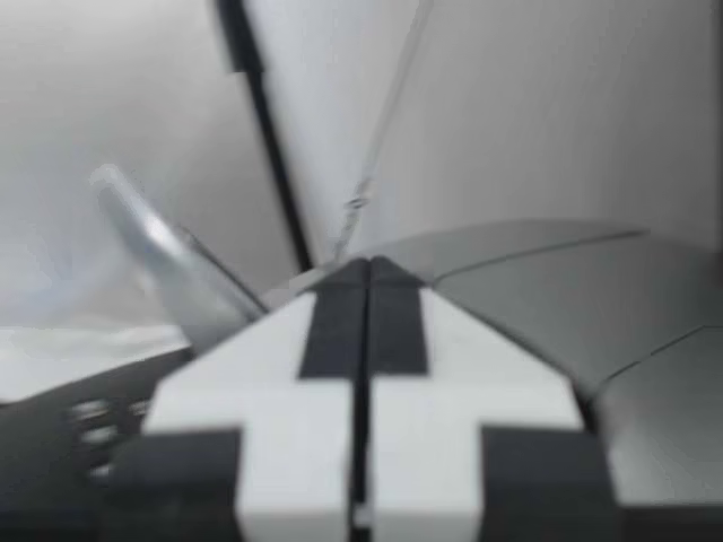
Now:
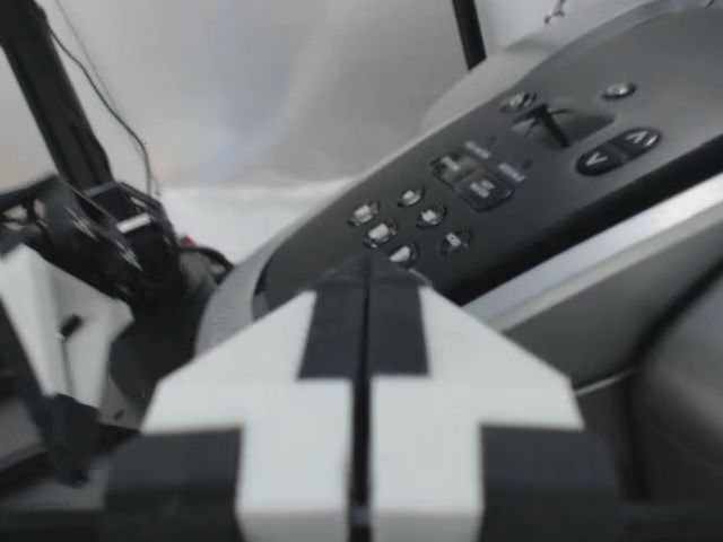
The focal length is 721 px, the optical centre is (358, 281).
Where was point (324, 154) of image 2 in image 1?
[147, 298]
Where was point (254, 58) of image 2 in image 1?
[74, 203]
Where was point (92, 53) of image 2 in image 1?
out of view
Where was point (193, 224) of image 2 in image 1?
[0, 367]
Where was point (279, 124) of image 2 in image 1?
[99, 267]
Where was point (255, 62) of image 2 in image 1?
[75, 207]
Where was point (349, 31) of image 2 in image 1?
[173, 183]
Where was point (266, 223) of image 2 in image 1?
[80, 368]
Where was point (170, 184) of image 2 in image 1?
out of view
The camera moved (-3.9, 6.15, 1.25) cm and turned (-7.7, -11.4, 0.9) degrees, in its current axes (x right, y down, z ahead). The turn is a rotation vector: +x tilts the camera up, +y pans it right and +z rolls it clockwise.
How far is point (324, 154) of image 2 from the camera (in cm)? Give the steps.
In image 1: (147, 298)
Lens distortion: small
Without the rotation = (147, 298) rotated by (7.7, 11.4, -0.9) degrees = (295, 204)
Disparity in y = 204 - 154 = 50 px
Pixels from centre = 204 - 281 = -77 px
Depth = (focal length · move down - pixels from centre · move ahead) / disparity = (721 · 6.15 - (-77) · 1.25) / 50 = (4434.15 - (-96.25)) / 50 = 4530.4 / 50 = 90.6 cm
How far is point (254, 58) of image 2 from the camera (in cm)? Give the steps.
In image 1: (74, 203)
Lens distortion: small
Without the rotation = (74, 203) rotated by (7.7, 11.4, -0.9) degrees = (223, 113)
Disparity in y = 113 - 58 = 55 px
Pixels from centre = 113 - 281 = -168 px
Depth = (focal length · move down - pixels from centre · move ahead) / disparity = (721 · 6.15 - (-168) · 1.25) / 55 = (4434.15 - (-210)) / 55 = 4644.15 / 55 = 84.4 cm
